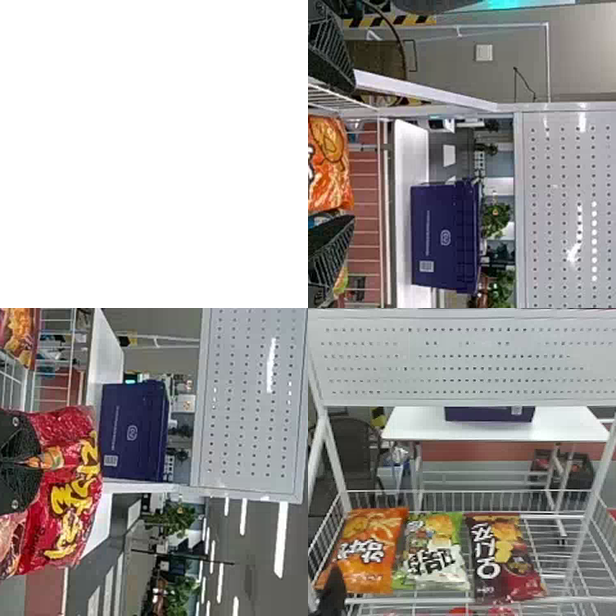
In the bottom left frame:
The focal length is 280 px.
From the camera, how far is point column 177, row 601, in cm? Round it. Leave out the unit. 872
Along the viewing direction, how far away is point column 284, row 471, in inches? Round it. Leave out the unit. 19
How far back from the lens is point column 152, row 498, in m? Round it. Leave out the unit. 8.50
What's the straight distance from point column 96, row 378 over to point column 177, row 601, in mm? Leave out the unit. 8846
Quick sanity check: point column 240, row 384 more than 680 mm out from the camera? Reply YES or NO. NO
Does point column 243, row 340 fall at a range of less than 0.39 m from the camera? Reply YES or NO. NO
